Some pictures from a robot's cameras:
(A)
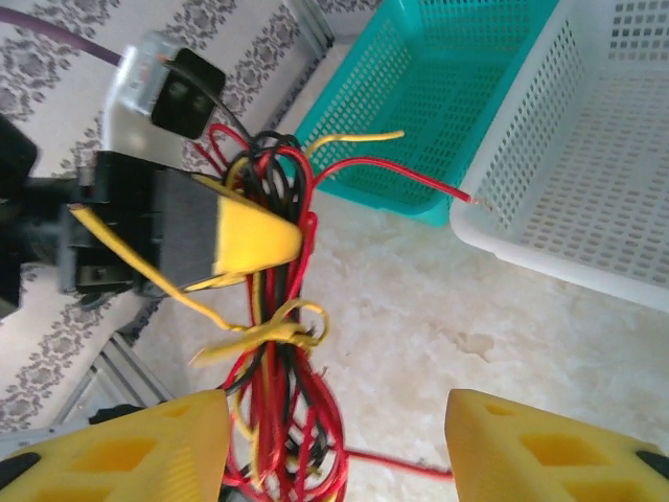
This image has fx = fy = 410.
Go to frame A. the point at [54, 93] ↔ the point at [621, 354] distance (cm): 77.2
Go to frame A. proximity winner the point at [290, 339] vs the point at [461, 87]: point at [290, 339]
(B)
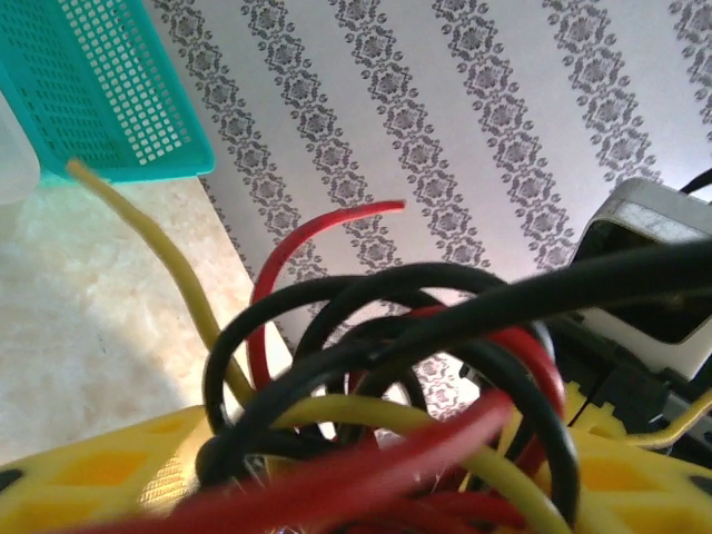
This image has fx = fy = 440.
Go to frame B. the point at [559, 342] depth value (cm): 17.2
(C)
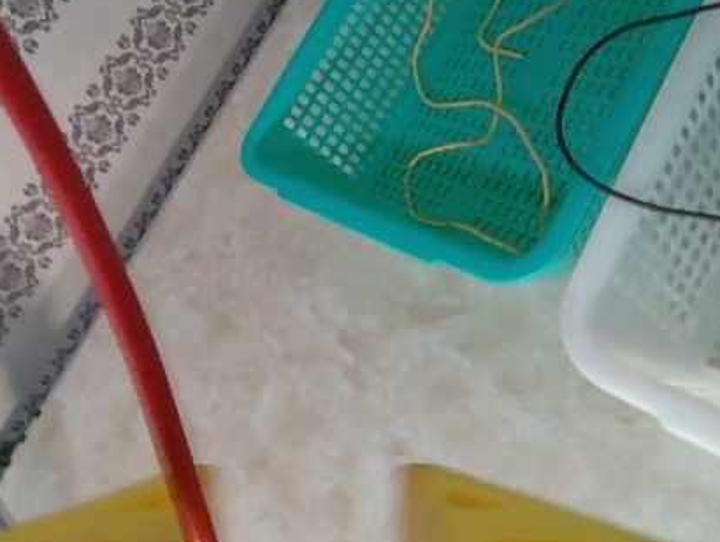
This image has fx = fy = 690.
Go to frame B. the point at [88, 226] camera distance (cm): 48.6
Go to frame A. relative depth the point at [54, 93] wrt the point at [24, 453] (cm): 52.1
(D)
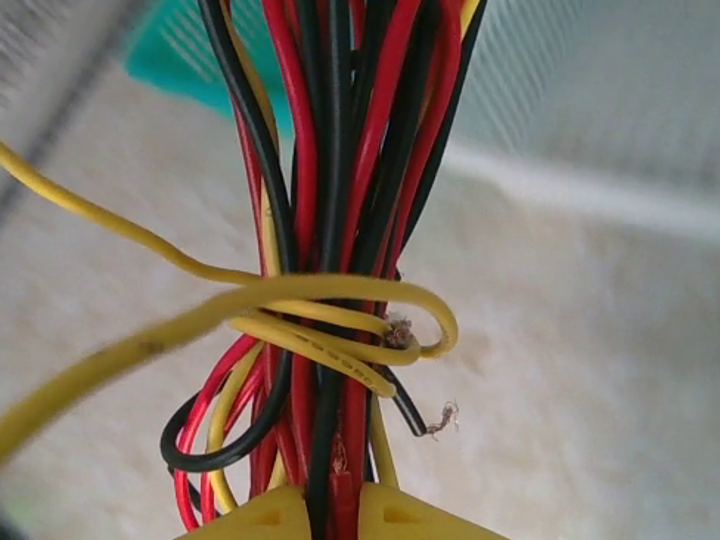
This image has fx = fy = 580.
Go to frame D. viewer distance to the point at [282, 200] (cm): 9.2
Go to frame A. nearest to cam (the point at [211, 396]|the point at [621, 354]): point at [211, 396]
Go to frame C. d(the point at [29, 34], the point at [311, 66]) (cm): 29.9
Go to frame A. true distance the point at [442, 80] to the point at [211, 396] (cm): 65.5
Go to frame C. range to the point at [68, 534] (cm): 7.0
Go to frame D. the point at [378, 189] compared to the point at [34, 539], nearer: point at [378, 189]
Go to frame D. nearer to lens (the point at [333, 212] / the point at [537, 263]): point at [333, 212]
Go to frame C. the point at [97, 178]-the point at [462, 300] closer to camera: point at [462, 300]
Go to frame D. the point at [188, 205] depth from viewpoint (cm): 51.8
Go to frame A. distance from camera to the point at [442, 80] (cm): 63.3
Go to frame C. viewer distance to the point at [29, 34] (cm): 61.5
